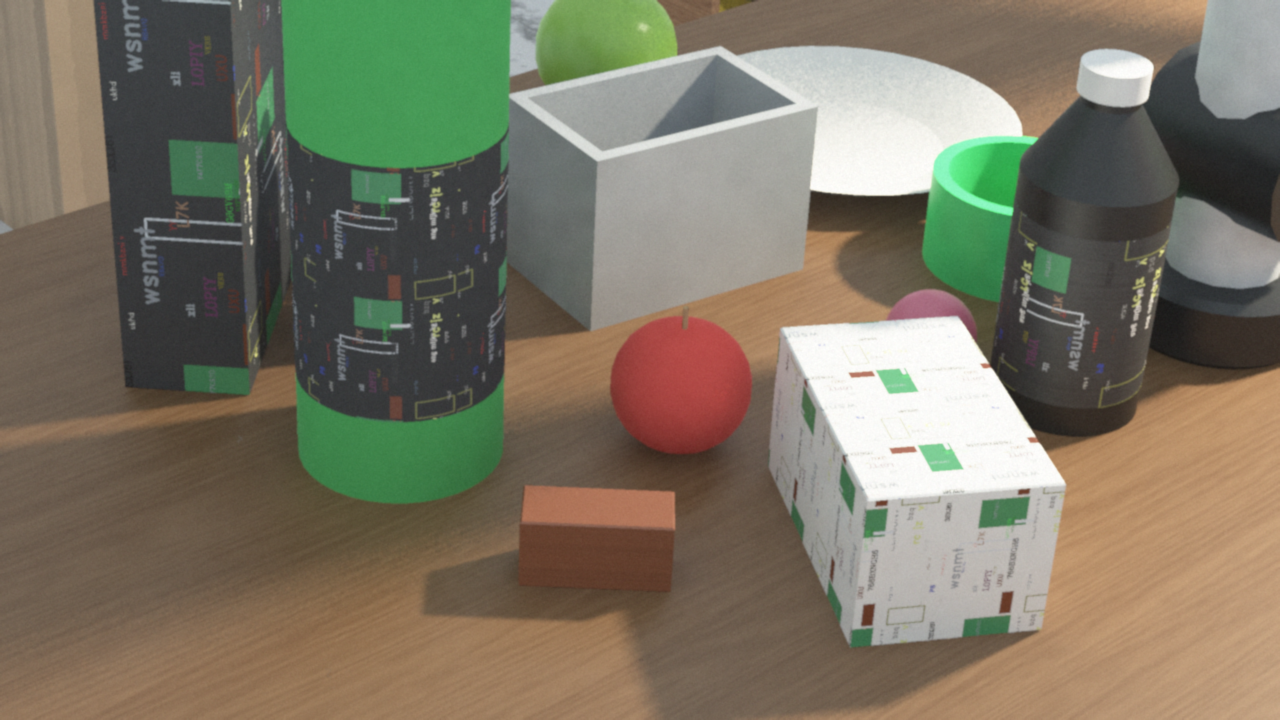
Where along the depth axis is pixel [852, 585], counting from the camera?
~87.1 cm
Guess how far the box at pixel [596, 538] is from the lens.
~89.2 cm
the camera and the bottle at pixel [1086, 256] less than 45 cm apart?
No
